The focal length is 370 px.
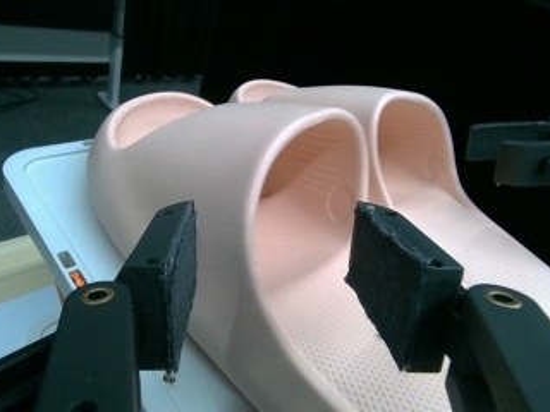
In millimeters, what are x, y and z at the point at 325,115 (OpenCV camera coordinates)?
(19, -35, 147)

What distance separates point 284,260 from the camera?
0.543ft

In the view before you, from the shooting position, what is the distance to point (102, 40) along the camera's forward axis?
1791 millimetres

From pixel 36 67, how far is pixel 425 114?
2.27 meters

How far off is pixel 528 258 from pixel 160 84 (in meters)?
2.55

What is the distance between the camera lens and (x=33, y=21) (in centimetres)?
163.3

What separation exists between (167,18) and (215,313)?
2.48 metres

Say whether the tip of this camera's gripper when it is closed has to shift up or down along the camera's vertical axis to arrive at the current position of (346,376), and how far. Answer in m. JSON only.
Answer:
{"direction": "down", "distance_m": 0.045}

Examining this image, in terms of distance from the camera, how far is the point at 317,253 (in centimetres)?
17.3

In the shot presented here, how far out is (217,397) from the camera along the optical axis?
5.09 inches

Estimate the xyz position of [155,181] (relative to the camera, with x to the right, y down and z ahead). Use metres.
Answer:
(-0.048, -0.010, 0.147)

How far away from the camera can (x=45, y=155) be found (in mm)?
201

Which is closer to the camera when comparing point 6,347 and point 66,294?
point 66,294

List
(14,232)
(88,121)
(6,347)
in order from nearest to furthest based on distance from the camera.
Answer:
1. (6,347)
2. (14,232)
3. (88,121)

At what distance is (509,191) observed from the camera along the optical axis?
109.7 centimetres

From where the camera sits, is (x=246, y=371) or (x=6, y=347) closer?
(x=246, y=371)

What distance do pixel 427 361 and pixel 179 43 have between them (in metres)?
2.63

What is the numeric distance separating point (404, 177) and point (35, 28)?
1.89 meters

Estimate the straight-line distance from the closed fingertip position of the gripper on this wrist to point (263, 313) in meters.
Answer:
0.03

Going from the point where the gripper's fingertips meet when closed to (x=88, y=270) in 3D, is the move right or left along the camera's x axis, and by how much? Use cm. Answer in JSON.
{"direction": "left", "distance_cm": 7.8}

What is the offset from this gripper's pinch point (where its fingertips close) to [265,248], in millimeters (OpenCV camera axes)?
(-4, 12, 59)

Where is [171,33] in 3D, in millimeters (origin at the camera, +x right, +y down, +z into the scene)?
(-656, -1089, 2295)

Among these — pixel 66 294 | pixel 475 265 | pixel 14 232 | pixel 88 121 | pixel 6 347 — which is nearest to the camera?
pixel 66 294

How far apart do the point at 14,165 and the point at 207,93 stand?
147.7cm

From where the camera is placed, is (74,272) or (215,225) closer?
(215,225)

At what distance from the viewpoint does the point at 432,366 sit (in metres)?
0.07

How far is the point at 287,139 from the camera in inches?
5.13
